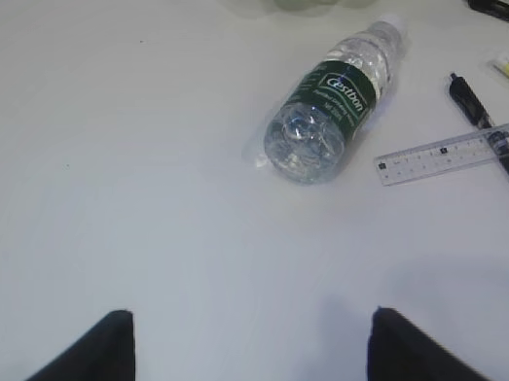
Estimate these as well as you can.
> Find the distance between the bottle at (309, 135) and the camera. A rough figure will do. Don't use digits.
Thirty-six centimetres.
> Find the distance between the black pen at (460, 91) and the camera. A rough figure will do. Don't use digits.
Forty-two centimetres.
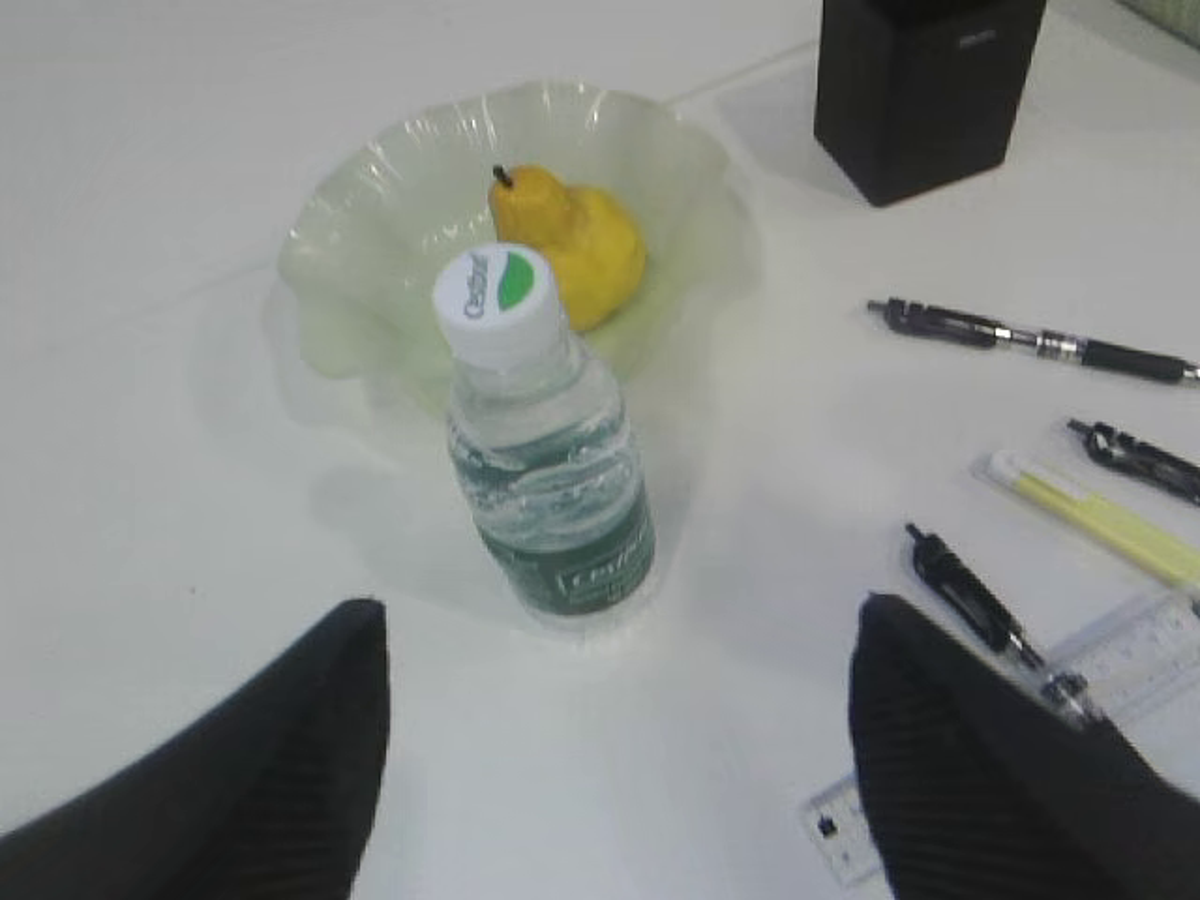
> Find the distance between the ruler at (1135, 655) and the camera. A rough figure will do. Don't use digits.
Thirty-three centimetres.
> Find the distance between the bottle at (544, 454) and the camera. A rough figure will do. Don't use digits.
Twenty-six centimetres.
